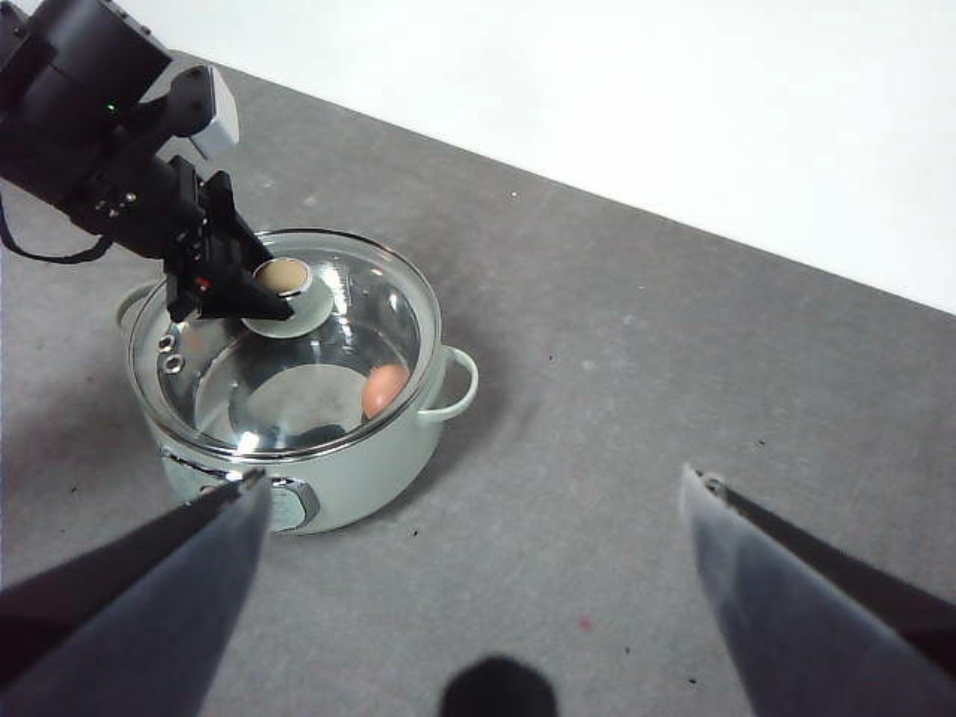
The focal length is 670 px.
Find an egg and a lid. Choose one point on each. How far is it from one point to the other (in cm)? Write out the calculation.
Egg: at (386, 380), depth ≈ 58.1 cm
Lid: at (236, 392), depth ≈ 61.3 cm
Difference in the image plane ≈ 14.1 cm
Depth difference = 61.3 - 58.1 = 3.2 cm
Straight-line distance = sqrt(difference in the image plane^2 + depth difference^2) = sqrt(14.1^2 + 3.2^2) = 14.5 cm
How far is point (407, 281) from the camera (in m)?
0.58
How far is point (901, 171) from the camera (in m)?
0.70
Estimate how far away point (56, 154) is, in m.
0.37
